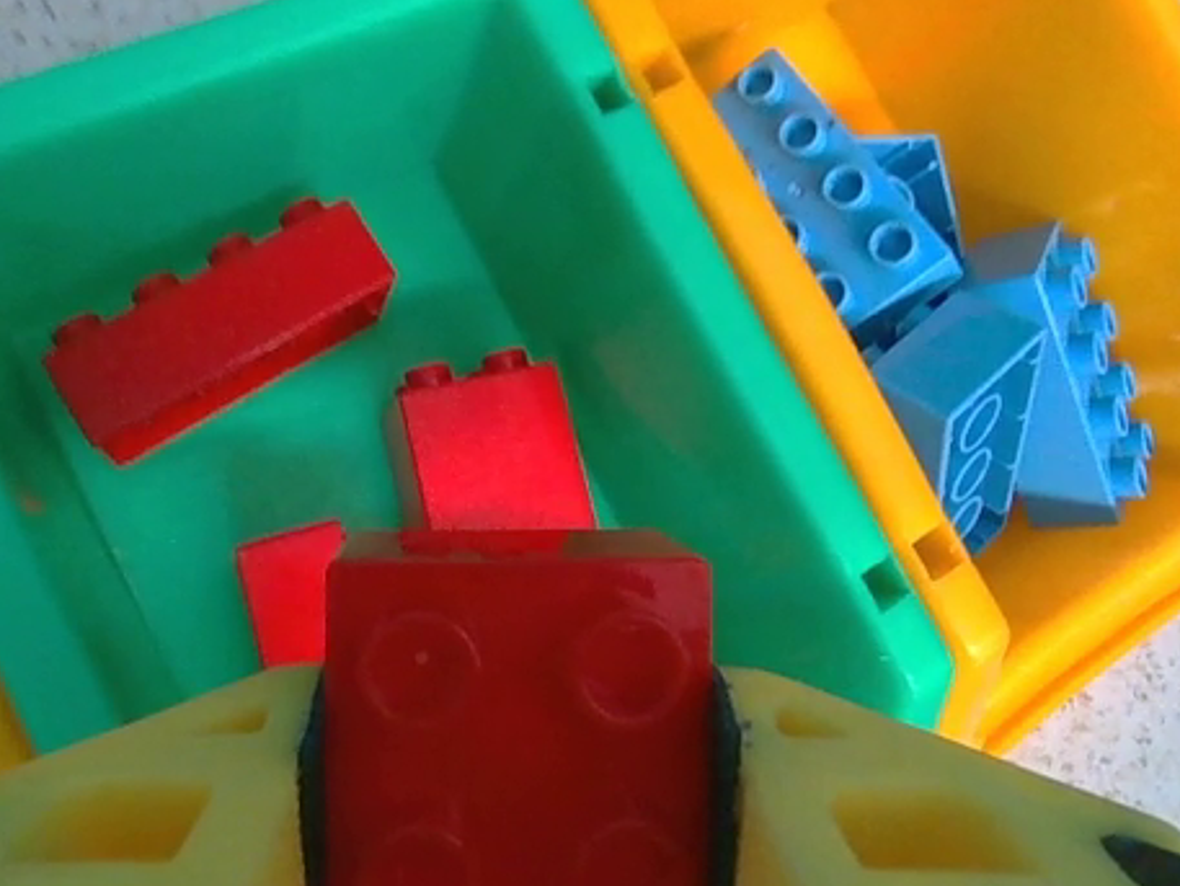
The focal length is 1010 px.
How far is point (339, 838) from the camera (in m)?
0.08
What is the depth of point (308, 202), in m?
0.20
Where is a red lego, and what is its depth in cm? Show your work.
Pixel: (274, 303)
Opposite edges: (70, 407), (369, 238)
Size in pixels = √((369 - 70)² + (407 - 238)²) = 343 px
True size ≈ 6.2 cm
Distance = focal length · true size / size in pixels = 1010 · 6.2 / 343 = 18.3 cm
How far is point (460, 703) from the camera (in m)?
0.08
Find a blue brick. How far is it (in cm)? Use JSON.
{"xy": [871, 246], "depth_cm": 20.3}
